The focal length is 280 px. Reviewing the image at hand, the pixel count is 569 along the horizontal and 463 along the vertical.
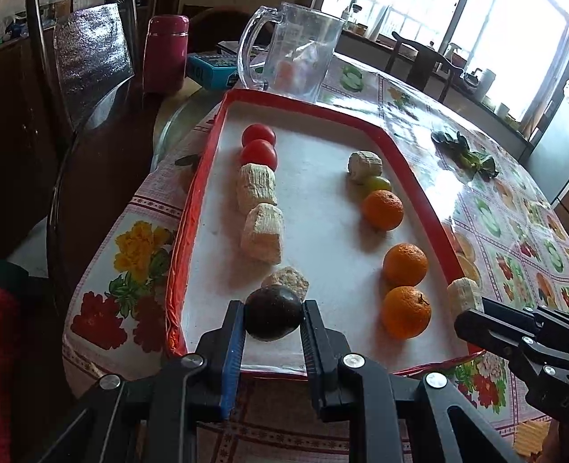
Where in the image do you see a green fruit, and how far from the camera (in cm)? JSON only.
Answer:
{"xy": [377, 183], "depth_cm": 24.8}

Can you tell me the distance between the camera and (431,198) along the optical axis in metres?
0.316

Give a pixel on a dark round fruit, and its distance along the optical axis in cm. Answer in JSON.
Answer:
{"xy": [273, 313], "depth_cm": 11.0}

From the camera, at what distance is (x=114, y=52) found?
1.511 feet

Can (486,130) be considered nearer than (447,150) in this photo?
No

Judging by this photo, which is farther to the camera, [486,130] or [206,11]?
[486,130]

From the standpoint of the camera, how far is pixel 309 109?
0.319 meters

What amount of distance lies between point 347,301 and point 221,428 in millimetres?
112

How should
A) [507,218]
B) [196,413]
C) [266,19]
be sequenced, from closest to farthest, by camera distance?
[196,413] < [266,19] < [507,218]

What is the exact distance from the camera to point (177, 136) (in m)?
0.257

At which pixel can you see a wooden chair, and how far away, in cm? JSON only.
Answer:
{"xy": [79, 59], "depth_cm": 36.9}

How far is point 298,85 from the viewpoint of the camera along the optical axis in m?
0.313

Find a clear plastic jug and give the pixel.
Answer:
[294, 55]

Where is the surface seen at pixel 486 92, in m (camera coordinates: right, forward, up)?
(1.366, 1.300, 0.929)

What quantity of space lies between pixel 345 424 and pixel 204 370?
0.099m

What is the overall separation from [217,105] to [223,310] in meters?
0.269

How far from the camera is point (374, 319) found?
0.562ft

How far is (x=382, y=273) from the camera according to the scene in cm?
20.2

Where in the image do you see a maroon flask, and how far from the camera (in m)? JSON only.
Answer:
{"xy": [164, 53], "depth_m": 0.324}

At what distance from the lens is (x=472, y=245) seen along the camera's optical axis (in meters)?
0.277

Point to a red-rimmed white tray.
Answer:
(200, 195)

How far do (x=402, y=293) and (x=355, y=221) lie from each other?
8.7 centimetres

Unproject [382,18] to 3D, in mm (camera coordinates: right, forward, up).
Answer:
(609, 1223, 1290)
